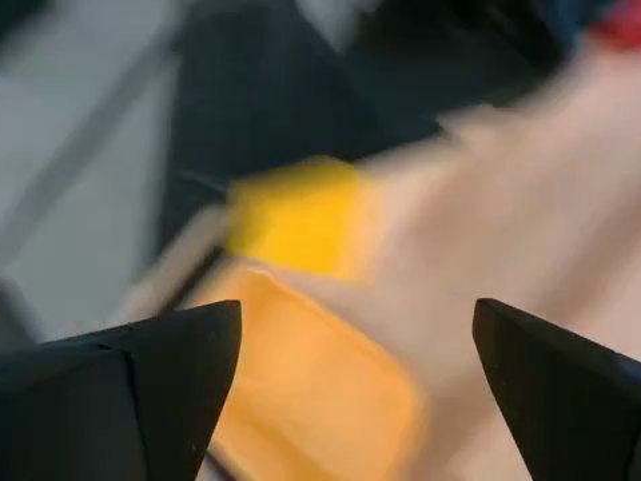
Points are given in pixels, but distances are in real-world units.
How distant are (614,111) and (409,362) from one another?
0.727 feet

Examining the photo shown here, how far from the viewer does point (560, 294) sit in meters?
0.277

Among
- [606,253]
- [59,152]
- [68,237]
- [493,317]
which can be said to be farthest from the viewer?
[59,152]

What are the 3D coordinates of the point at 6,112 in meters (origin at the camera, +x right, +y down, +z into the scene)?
(-1.420, -0.576, 1.922)

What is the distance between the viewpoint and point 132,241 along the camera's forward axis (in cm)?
148.8

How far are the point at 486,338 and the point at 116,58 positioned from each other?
204.5 centimetres

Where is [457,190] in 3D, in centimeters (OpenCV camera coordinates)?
(10.0, -3.6, 31.6)

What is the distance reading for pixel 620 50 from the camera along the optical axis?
30.5 centimetres

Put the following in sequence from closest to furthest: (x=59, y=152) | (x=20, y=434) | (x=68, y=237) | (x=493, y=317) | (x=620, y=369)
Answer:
(x=20, y=434) < (x=620, y=369) < (x=493, y=317) < (x=68, y=237) < (x=59, y=152)

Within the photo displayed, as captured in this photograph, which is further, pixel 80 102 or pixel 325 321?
pixel 80 102

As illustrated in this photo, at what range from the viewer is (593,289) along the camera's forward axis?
10.72 inches

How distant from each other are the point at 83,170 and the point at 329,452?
5.615 ft

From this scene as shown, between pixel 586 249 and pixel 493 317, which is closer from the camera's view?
pixel 493 317

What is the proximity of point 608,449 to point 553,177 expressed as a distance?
0.272 meters

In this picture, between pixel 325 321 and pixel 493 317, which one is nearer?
pixel 493 317

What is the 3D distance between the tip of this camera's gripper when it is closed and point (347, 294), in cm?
21.4

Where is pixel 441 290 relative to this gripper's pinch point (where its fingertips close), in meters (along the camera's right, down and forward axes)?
(0.075, 0.015, 0.192)

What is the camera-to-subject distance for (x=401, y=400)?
28.8 centimetres

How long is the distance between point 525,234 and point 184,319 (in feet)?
0.869

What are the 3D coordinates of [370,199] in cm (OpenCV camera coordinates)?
(3.9, -3.1, 33.6)

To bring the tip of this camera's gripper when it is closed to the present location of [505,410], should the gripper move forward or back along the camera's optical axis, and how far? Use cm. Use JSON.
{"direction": "back", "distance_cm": 1.8}

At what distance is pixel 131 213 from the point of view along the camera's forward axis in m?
1.525

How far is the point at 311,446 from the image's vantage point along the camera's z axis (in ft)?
0.973

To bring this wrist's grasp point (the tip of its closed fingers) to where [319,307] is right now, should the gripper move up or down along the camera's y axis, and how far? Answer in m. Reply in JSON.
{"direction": "down", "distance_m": 0.030}

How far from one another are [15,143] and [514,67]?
224.7 centimetres

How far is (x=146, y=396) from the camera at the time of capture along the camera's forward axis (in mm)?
63

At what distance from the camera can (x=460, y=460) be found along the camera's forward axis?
0.271 metres
